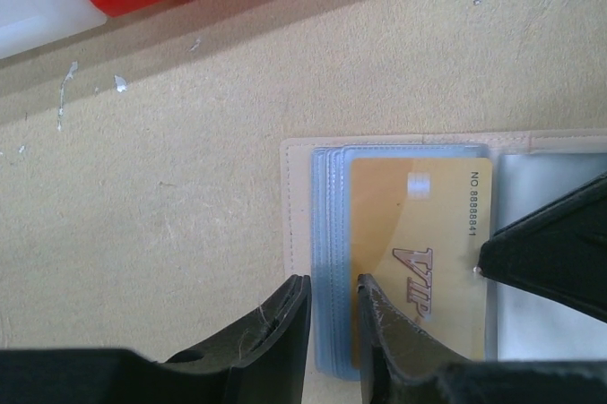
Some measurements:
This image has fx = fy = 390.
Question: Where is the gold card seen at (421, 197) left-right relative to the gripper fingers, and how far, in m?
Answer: right by 0.034 m

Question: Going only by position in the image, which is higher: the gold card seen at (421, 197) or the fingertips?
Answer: the gold card seen at (421, 197)

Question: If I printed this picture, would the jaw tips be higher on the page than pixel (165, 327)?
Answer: yes

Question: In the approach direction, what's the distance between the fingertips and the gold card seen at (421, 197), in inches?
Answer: 1.0 in

